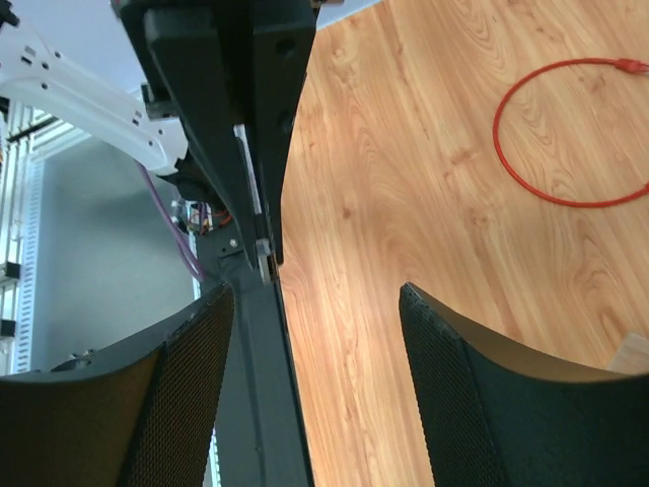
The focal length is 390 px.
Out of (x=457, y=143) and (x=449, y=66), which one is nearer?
(x=457, y=143)

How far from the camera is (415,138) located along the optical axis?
546mm

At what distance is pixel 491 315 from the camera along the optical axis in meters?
0.45

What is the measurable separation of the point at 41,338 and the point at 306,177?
54.6 cm

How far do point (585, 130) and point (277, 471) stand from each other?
55.7cm

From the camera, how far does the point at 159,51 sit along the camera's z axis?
4.75 inches

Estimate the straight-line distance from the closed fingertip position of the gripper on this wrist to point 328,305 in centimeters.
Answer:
37.4

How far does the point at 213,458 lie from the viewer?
19.86 inches

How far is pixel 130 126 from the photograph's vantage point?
42.3 cm

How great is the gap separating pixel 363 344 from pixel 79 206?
609 millimetres

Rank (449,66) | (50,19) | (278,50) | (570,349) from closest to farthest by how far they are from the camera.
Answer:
1. (278,50)
2. (570,349)
3. (449,66)
4. (50,19)

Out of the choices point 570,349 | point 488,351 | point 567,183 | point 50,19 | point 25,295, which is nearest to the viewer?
point 488,351

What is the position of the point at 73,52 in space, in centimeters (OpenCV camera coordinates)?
(-42.3, -32.5, 66.6)

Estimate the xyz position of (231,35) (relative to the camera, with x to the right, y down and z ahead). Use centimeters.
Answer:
(-3.1, -7.2, 13.6)

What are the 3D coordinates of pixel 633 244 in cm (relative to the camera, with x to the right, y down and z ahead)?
(33.9, 0.2, 41.9)

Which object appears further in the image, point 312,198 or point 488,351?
point 312,198

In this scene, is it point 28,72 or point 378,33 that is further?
point 378,33

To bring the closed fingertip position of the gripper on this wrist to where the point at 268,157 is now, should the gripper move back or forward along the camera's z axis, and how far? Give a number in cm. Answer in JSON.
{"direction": "forward", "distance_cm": 2.0}

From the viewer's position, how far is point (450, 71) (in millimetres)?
559

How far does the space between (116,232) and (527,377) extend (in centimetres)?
74.1

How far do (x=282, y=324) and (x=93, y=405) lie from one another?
1.567 ft

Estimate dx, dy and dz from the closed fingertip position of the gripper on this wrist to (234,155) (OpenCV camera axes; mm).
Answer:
(-35, -56, 15)

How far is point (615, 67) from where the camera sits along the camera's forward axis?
0.48 m

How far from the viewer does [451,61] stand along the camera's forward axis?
1.846 feet

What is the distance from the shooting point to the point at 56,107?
379mm

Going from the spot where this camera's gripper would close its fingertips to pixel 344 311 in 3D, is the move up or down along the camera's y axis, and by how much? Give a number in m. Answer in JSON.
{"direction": "down", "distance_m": 0.070}

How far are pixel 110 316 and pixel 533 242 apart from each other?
2.073ft
